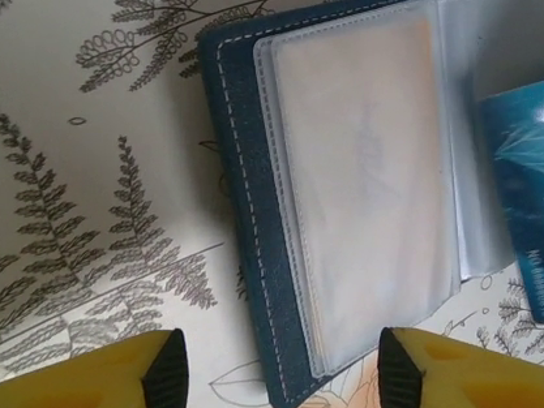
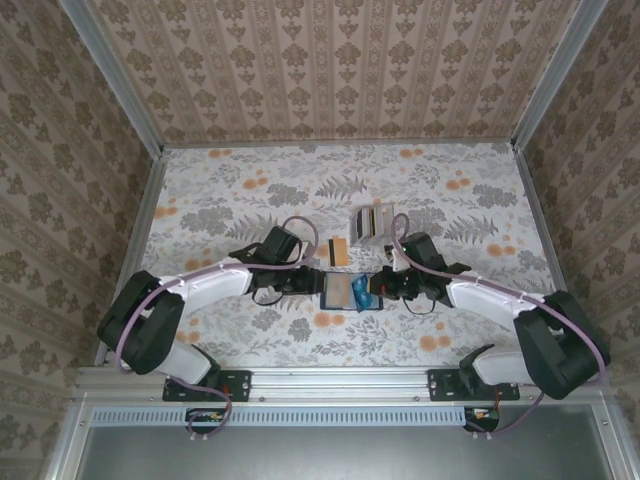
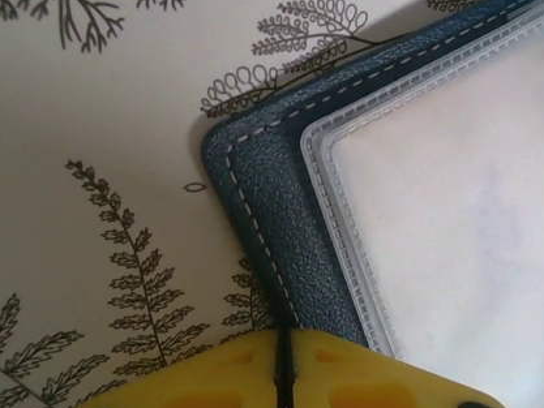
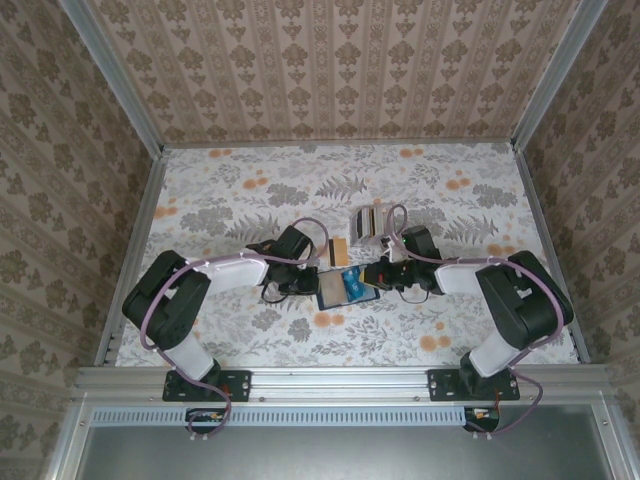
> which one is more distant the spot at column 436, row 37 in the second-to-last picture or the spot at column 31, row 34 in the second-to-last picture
the spot at column 436, row 37 in the second-to-last picture
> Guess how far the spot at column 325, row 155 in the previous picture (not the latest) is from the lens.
I'd estimate 0.081 m.
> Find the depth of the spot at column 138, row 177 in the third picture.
0.076 m or so.
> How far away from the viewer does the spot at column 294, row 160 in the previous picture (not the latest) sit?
Depth: 0.081 m.
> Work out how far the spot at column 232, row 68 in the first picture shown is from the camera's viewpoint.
The camera is 0.107 m from the spot at column 232, row 68 in the first picture shown.
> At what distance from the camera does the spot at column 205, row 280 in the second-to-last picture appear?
It's roughly 0.086 m from the lens.
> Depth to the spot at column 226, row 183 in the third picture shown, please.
Approximately 0.080 m.
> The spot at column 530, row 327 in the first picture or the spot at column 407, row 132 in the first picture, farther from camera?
The spot at column 530, row 327 in the first picture, I'd say.
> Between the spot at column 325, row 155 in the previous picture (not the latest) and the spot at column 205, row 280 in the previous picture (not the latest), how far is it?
Straight line: 0.029 m.
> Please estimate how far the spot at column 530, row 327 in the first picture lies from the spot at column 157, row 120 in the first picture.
About 0.188 m, straight-line.
